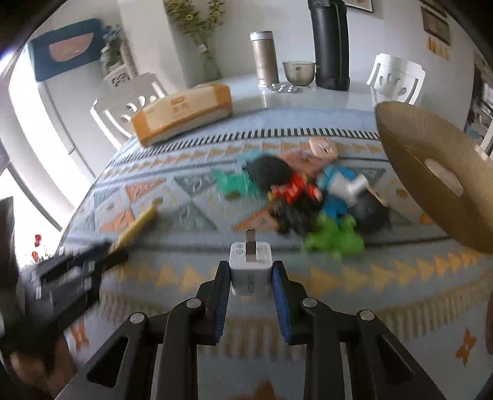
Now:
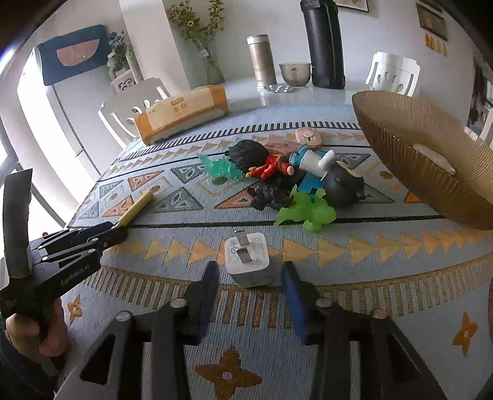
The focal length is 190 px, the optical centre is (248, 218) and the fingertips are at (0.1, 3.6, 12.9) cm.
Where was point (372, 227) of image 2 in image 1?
[392, 252]
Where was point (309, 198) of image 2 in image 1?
[336, 224]
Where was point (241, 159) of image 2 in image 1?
[265, 179]
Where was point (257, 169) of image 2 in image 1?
[280, 189]
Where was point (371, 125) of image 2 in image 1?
[393, 142]
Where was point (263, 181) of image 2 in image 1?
[288, 203]
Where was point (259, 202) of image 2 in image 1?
[284, 227]
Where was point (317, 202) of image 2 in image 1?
[344, 230]
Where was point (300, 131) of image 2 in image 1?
[315, 140]
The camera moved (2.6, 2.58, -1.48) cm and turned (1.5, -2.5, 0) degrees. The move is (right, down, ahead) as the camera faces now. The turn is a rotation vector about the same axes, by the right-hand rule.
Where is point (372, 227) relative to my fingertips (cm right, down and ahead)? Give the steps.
Same point in image 1: (392, 252)
Lens distortion: too large to triangulate
Estimated depth ≈ 13.9 cm
Right of the camera ≈ 10.7 cm
Down from the camera ≈ 0.7 cm
From the fingertips = (right, down, depth) - fingertips = (10.7, 0.7, 13.9) - (0.1, 3.6, 12.9) = (10.6, -2.9, 1.0) cm
Between the fingers? no
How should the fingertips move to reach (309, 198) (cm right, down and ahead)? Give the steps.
Same point in image 1: (336, 224)
Lens distortion: too large to triangulate
Estimated depth ≈ 15.0 cm
Right of the camera ≈ 5.0 cm
Down from the camera ≈ -1.7 cm
From the fingertips = (right, down, depth) - fingertips = (5.0, -1.7, 15.0) - (0.1, 3.6, 12.9) = (4.9, -5.3, 2.1) cm
Between the fingers? no
